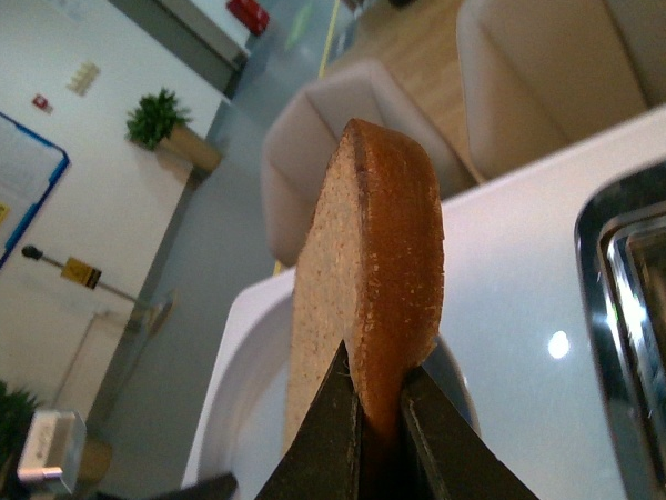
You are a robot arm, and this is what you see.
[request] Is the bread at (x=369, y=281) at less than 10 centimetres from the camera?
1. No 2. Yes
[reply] 2
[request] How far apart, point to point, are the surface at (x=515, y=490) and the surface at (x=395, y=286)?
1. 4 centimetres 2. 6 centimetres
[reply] 1
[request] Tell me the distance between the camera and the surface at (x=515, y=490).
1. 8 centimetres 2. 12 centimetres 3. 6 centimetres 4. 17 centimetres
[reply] 3
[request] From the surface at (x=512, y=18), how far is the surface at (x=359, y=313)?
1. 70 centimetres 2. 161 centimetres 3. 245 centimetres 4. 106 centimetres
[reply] 1
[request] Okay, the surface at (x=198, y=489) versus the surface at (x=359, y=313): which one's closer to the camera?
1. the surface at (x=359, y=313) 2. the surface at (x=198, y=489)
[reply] 1
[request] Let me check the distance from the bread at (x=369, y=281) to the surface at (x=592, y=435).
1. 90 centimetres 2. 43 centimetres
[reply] 2
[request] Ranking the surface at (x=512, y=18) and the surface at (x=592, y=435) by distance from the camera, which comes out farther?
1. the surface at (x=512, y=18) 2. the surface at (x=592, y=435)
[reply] 1
